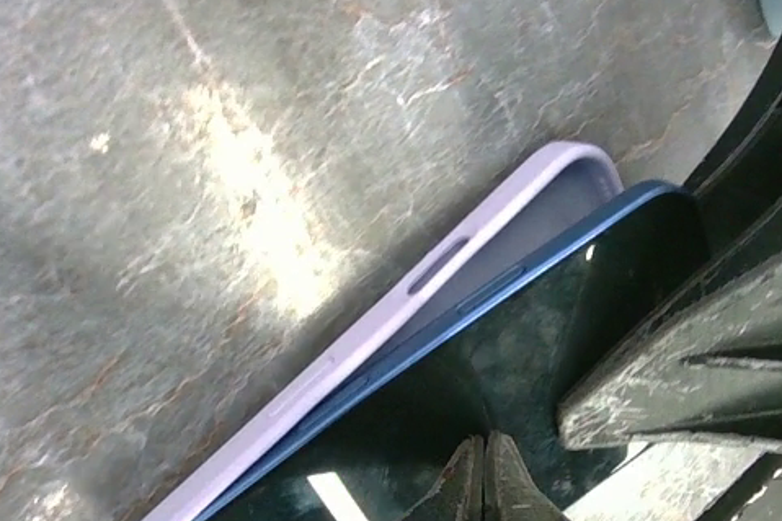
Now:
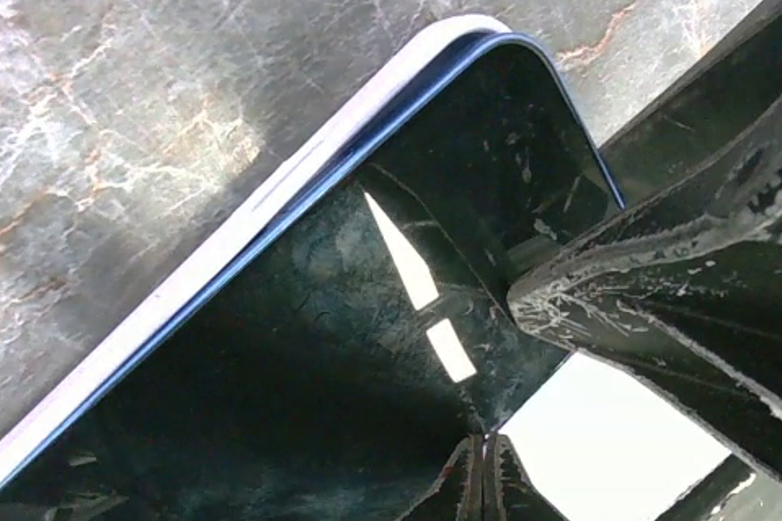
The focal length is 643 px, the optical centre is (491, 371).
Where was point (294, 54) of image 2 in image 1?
[451, 159]
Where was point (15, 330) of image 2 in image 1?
[243, 381]
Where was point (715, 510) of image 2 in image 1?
[734, 519]
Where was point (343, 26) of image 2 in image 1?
[486, 136]
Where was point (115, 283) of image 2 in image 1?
[313, 341]
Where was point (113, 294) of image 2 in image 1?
[311, 350]
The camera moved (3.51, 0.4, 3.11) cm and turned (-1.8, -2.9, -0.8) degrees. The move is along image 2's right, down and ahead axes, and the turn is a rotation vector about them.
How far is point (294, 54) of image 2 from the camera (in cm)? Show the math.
In image 1: (451, 159)
Lens distortion: small
With the camera's turn undone = (451, 159) rotated by (1.8, 2.9, 0.8) degrees = (486, 136)
Disparity in x = 486 − 294 = 192 px
Pixels from centre = 486 − 491 = -5 px
Depth = (focal length × move right − pixels from centre × move ahead) ÷ disparity = (643 × 3.51 − (-5) × 3.11) ÷ 192 = (2256.93 − (-15.55)) ÷ 192 = 2272.48 ÷ 192 = 11.8 cm
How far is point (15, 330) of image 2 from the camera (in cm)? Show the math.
In image 1: (243, 381)
Lens distortion: small
With the camera's turn undone = (243, 381) rotated by (1.8, 2.9, 0.8) degrees = (280, 358)
Disparity in x = 280 − 15 = 265 px
Pixels from centre = 280 − 491 = -211 px
Depth = (focal length × move right − pixels from centre × move ahead) ÷ disparity = (643 × 3.51 − (-211) × 3.11) ÷ 265 = (2256.93 − (-656.21)) ÷ 265 = 2913.14 ÷ 265 = 11.0 cm
